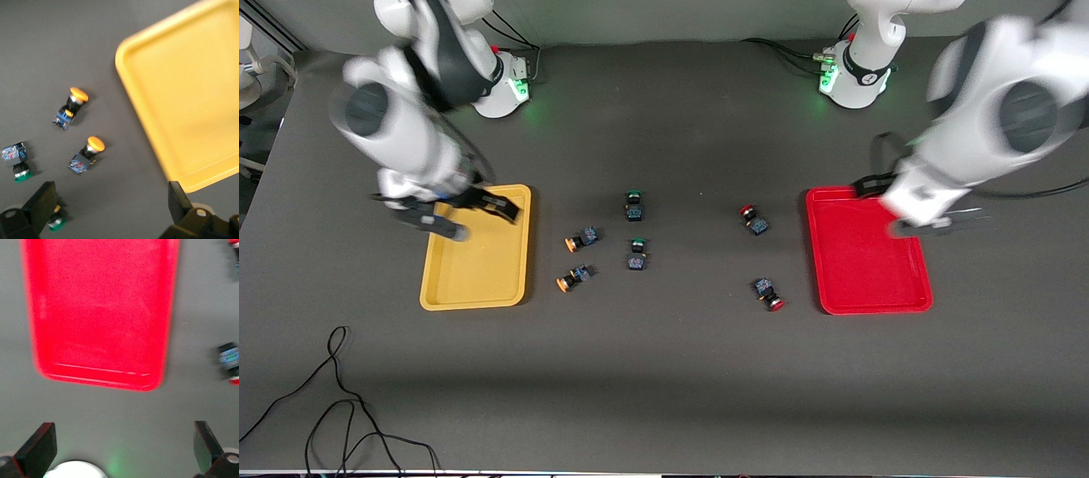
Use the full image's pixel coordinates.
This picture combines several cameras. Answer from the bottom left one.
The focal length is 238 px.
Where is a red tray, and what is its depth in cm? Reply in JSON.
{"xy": [99, 297], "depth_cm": 44.9}
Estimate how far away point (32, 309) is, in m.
0.461
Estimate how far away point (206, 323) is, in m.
0.446
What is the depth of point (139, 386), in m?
0.493
